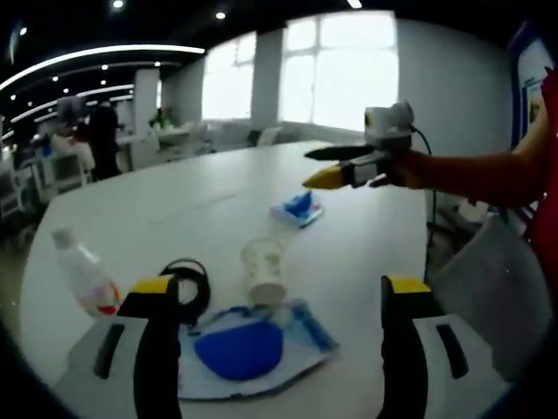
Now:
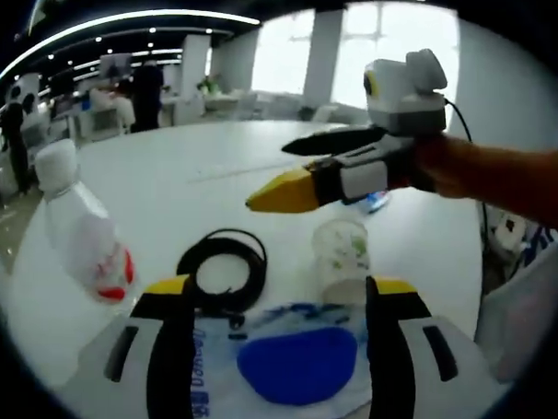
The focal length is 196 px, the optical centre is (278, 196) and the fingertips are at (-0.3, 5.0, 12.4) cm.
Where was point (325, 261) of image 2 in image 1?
[248, 274]
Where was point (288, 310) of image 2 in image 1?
[228, 312]
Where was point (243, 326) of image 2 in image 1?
[196, 326]
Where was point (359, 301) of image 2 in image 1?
[282, 301]
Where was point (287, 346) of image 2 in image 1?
[229, 337]
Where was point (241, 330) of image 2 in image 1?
[196, 329]
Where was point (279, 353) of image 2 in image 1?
[223, 341]
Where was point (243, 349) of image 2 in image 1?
[199, 342]
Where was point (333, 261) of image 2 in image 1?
[251, 273]
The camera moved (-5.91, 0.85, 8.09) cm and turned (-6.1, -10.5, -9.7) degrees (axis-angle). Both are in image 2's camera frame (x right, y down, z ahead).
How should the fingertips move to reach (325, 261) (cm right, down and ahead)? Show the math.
In image 1: (248, 274)
Lens distortion: too large to triangulate
Estimated depth ≈ 18.7 cm
Right of the camera ≈ 4.8 cm
Down from the camera ≈ 6.7 cm
Offset = (right, down, depth) - fingertips = (4.8, 6.7, 18.7) - (-0.3, 5.0, 12.4) = (5.1, 1.7, 6.3) cm
Between the fingers? no
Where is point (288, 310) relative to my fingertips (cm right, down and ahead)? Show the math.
In image 1: (228, 312)
Lens distortion: too large to triangulate
Estimated depth ≈ 17.7 cm
Right of the camera ≈ 1.0 cm
Down from the camera ≈ 11.8 cm
Offset = (right, down, depth) - fingertips = (1.0, 11.8, 17.7) - (-0.3, 5.0, 12.4) = (1.3, 6.8, 5.3) cm
Between the fingers? no
